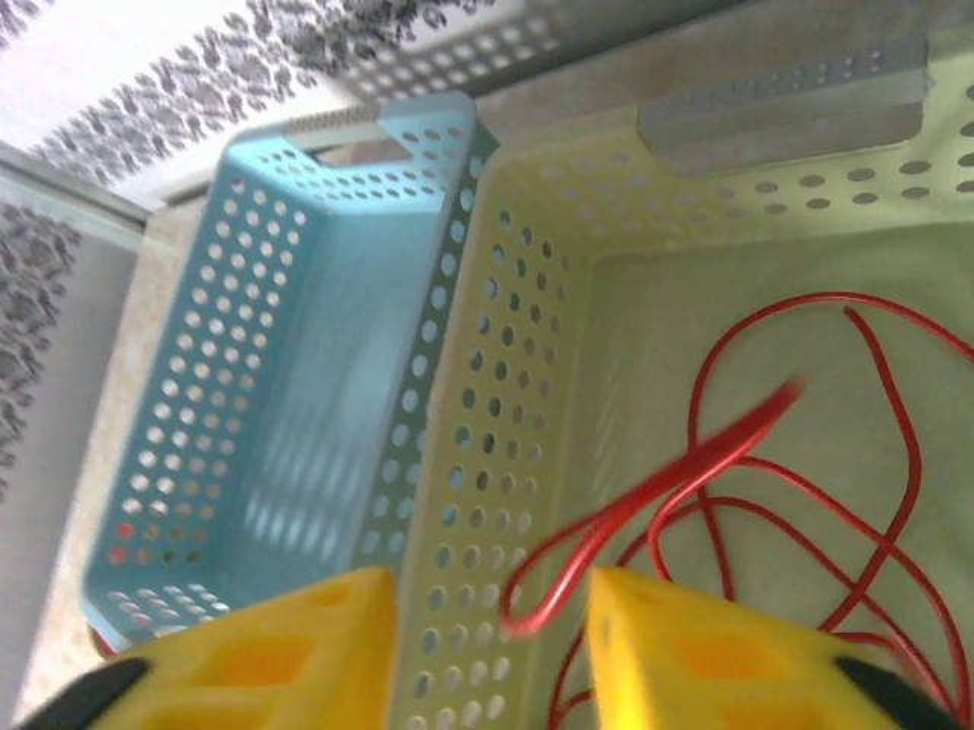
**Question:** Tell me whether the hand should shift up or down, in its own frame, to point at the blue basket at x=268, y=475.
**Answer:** down

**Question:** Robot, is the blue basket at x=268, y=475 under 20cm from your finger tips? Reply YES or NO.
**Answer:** NO.

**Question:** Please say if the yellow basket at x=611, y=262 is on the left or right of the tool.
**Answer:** right

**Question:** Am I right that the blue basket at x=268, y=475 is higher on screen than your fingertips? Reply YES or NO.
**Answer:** YES.

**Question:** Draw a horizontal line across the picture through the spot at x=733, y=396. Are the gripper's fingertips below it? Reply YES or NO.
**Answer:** YES.

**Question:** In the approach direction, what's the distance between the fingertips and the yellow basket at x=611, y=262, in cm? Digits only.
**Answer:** 20.1

